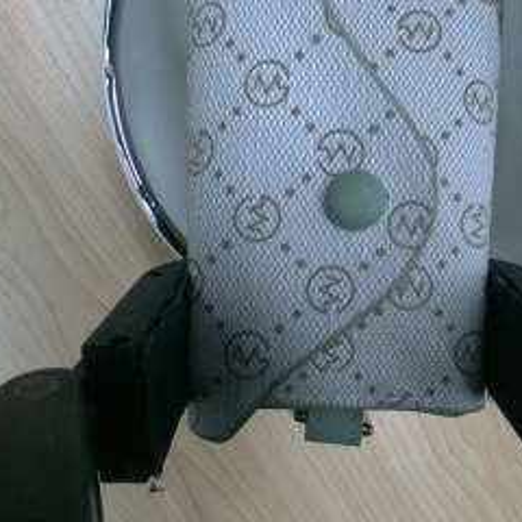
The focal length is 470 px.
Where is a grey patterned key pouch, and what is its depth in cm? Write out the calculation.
Pixel: (340, 135)
Opposite edges: (192, 221), (488, 221)
Apparent span = 488 − 192 = 296 px
True span ≈ 5.2 cm
Depth = focal length × true span / apparent span = 470 × 5.2 / 296 = 8.3 cm
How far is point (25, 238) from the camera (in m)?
0.173
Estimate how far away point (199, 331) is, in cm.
8.3
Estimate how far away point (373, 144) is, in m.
0.080
